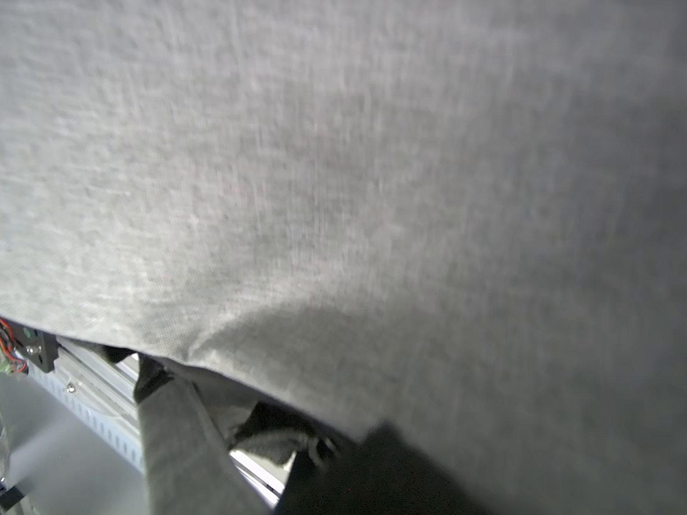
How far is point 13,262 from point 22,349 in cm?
32.4

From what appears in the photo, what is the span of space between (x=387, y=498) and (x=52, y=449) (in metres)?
0.540

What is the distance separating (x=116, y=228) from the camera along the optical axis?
72 millimetres

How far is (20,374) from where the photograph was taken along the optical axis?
1.087ft

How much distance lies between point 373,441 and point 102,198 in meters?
0.098

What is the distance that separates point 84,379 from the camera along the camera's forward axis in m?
0.274

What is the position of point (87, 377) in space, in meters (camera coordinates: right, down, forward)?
(-0.249, 0.108, 0.272)

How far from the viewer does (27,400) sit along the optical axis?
35.3 cm

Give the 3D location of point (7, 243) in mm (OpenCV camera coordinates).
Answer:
(-89, -3, 73)

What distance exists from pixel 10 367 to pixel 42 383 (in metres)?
0.037

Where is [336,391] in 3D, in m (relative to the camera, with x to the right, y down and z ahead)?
(-0.003, 0.043, 0.100)

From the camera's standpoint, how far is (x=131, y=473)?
0.298 m

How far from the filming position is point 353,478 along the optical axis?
0.205ft

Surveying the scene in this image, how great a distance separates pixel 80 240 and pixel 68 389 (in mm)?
324

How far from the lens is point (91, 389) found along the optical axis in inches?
10.87

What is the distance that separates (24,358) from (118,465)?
0.492 ft

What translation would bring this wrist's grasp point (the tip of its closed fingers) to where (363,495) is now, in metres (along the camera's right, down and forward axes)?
(0.006, -0.005, -0.037)

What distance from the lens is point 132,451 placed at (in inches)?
11.07

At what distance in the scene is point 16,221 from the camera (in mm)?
72
